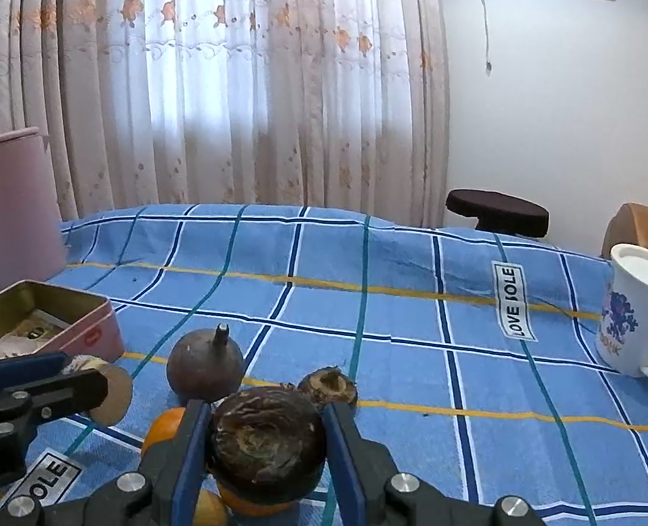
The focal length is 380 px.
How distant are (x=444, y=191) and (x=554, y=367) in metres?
2.300

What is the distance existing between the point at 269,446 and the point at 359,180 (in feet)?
5.908

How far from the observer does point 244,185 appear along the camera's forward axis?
54.52 inches

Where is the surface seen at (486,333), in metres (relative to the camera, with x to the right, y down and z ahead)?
(0.148, 0.059, 0.314)

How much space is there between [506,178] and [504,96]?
0.542 meters

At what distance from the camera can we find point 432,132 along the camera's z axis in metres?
2.219

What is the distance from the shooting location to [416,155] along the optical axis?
213.3 centimetres

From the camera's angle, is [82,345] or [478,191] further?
[478,191]

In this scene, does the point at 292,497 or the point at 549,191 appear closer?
the point at 292,497

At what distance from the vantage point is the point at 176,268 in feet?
1.349

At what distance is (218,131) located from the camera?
4.057 ft

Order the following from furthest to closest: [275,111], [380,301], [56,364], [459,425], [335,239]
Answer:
[275,111], [335,239], [380,301], [459,425], [56,364]

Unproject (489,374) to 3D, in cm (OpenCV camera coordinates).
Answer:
(12.9, 7.9, 25.8)

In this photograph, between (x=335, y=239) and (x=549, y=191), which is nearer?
(x=335, y=239)

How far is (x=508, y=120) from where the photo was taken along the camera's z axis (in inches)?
82.77

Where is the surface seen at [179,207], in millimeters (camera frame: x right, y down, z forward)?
(-195, -81, 485)

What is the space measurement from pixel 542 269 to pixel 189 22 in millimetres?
1303

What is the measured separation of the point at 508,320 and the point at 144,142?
42.80 inches

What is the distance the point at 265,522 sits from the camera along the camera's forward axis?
0.474ft

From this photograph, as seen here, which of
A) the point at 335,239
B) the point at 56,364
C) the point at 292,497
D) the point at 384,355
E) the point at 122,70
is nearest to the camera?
the point at 292,497

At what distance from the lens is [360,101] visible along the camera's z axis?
1.713 meters

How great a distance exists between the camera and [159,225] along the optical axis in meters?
0.455

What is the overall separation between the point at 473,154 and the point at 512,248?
2210mm
